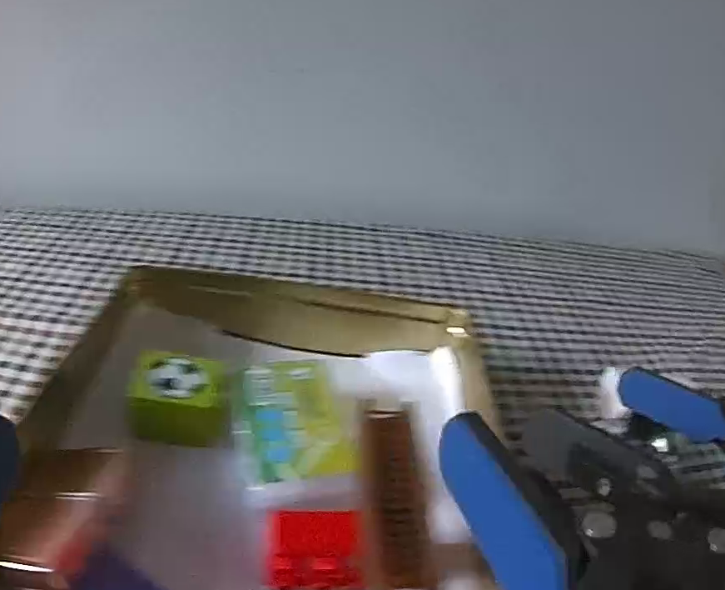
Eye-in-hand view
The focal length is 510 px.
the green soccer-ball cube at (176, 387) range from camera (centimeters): 21.3
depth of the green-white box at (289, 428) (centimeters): 21.5
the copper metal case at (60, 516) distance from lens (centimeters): 14.3
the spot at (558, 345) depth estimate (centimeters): 36.5
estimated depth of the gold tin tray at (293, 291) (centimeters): 28.2
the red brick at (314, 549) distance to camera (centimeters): 16.4
